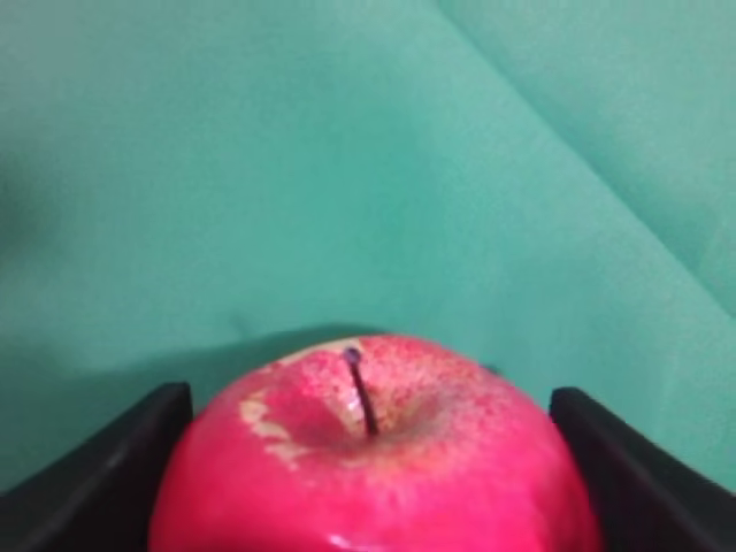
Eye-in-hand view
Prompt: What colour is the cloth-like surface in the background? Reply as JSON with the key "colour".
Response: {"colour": "green"}

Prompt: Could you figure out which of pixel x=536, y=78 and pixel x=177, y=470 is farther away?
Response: Pixel x=536, y=78.

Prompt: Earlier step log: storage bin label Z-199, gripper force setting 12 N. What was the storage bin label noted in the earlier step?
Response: Z-199

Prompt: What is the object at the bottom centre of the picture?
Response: It is an apple with its stem showing.

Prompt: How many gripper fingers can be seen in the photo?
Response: Two fingers

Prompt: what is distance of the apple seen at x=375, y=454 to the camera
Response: 8.4 centimeters.

